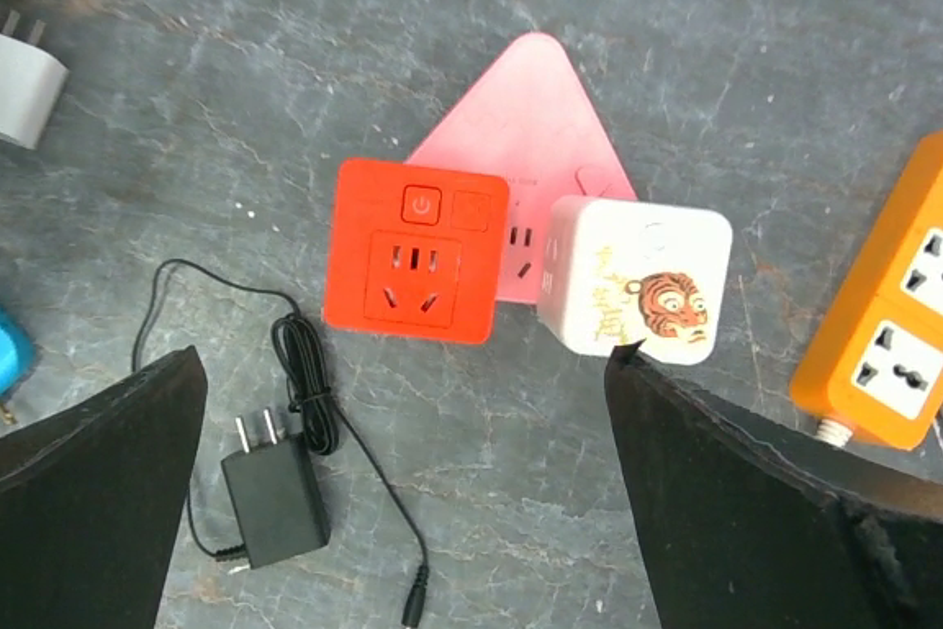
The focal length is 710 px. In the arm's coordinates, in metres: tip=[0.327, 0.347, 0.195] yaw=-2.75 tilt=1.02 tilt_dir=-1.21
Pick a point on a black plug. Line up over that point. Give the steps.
Black plug: at (269, 470)
Spot straight below the gripper: (387, 371)
Gap right in the picture ≈ -0.050 m
Gap up in the picture ≈ -0.043 m
Picture right, in the arm's axes = (cos(yaw), sin(yaw)) = (cos(-2.75), sin(-2.75)) = (-0.924, -0.382)
Picture up, in the arm's axes = (-sin(yaw), cos(yaw)) = (0.382, -0.924)
Move = gap right * picture right + gap up * picture up = -0.050 * (-0.924, -0.382) + (-0.043) * (0.382, -0.924) = (0.030, 0.059) m
Target = tip + move = (0.327, 0.347) + (0.030, 0.059) = (0.357, 0.406) m
Distance to move = sqrt(0.030^2 + 0.059^2) = 0.066 m
Lined up to begin with (within 0.02 m)? 0.066 >= 0.02, so no
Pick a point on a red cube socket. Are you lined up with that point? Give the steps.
Red cube socket: at (418, 215)
Spot straight below the gripper: (387, 371)
Gap right in the picture ≈ 0.008 m
Gap up in the picture ≈ 0.051 m
Picture right, in the arm's axes = (cos(yaw), sin(yaw)) = (cos(-2.75), sin(-2.75)) = (-0.924, -0.382)
Picture up, in the arm's axes = (-sin(yaw), cos(yaw)) = (0.382, -0.924)
Move = gap right * picture right + gap up * picture up = 0.008 * (-0.924, -0.382) + 0.051 * (0.382, -0.924) = (0.012, -0.050) m
Target = tip + move = (0.327, 0.347) + (0.012, -0.050) = (0.339, 0.297) m
Distance to move = sqrt(0.012^2 + (-0.050)^2) = 0.051 m
Lined up (within 0.02 m)? 0.051 >= 0.02, so no
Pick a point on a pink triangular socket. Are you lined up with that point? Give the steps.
Pink triangular socket: at (519, 133)
Spot straight below the gripper: (387, 371)
Gap right in the picture ≈ 0.055 m
Gap up in the picture ≈ 0.101 m
Picture right, in the arm's axes = (cos(yaw), sin(yaw)) = (cos(-2.75), sin(-2.75)) = (-0.924, -0.382)
Picture up, in the arm's axes = (-sin(yaw), cos(yaw)) = (0.382, -0.924)
Move = gap right * picture right + gap up * picture up = 0.055 * (-0.924, -0.382) + 0.101 * (0.382, -0.924) = (-0.012, -0.114) m
Target = tip + move = (0.327, 0.347) + (-0.012, -0.114) = (0.315, 0.233) m
Distance to move = sqrt((-0.012)^2 + (-0.114)^2) = 0.115 m
Lined up (within 0.02 m)? 0.115 >= 0.02, so no
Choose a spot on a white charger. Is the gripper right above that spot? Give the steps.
White charger: at (4, 77)
Spot straight below the gripper: (387, 371)
Gap right in the picture ≈ -0.172 m
Gap up in the picture ≈ 0.127 m
Picture right, in the arm's axes = (cos(yaw), sin(yaw)) = (cos(-2.75), sin(-2.75)) = (-0.924, -0.382)
Picture up, in the arm's axes = (-sin(yaw), cos(yaw)) = (0.382, -0.924)
Move = gap right * picture right + gap up * picture up = -0.172 * (-0.924, -0.382) + 0.127 * (0.382, -0.924) = (0.207, -0.052) m
Target = tip + move = (0.327, 0.347) + (0.207, -0.052) = (0.534, 0.295) m
Distance to move = sqrt(0.207^2 + (-0.052)^2) = 0.213 m
Lined up (within 0.02 m)? 0.213 >= 0.02, so no
